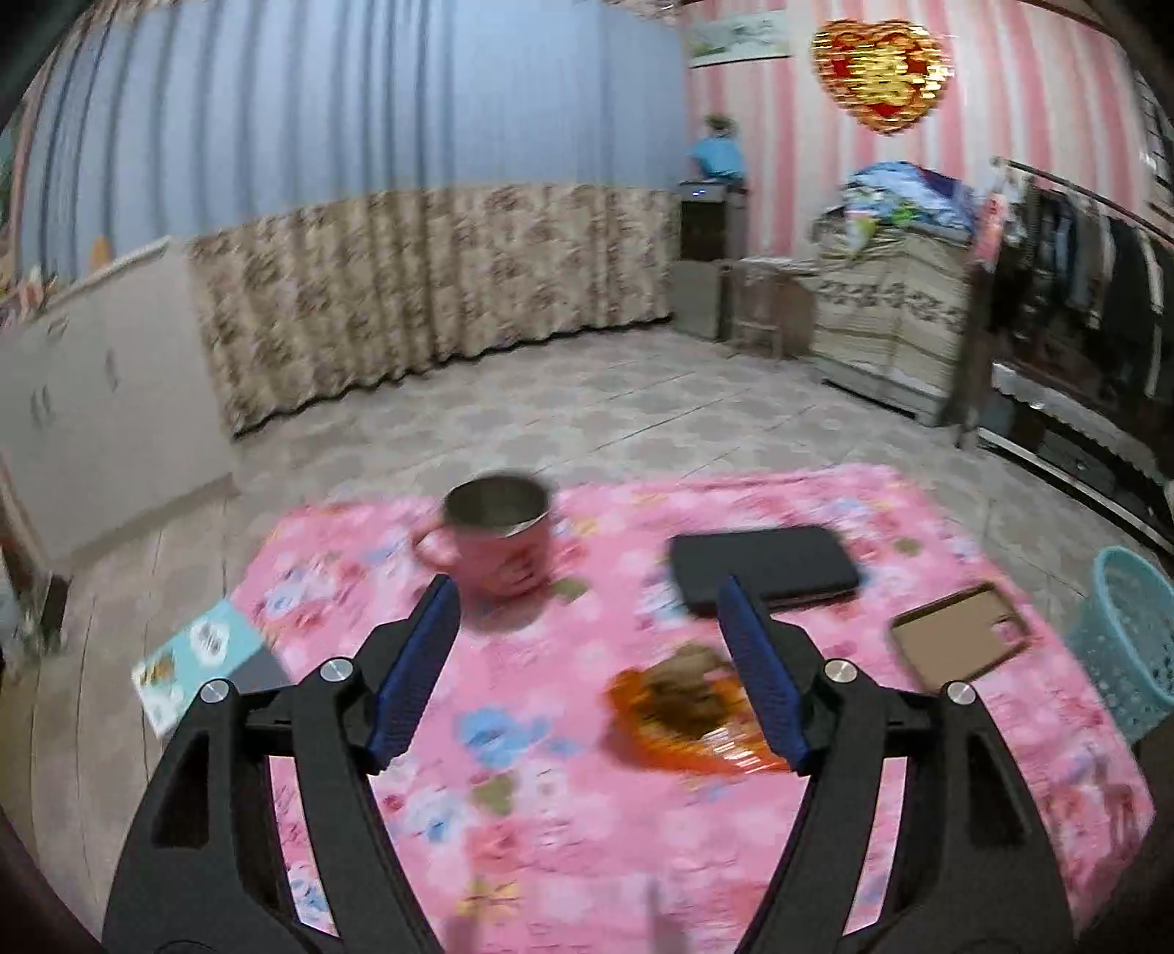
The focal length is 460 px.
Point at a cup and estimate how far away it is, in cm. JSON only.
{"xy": [519, 551], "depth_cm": 28.2}
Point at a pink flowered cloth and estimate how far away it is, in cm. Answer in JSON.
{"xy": [527, 836], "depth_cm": 16.8}
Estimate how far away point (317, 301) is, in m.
1.698
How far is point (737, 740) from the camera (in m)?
0.208
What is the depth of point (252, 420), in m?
1.668
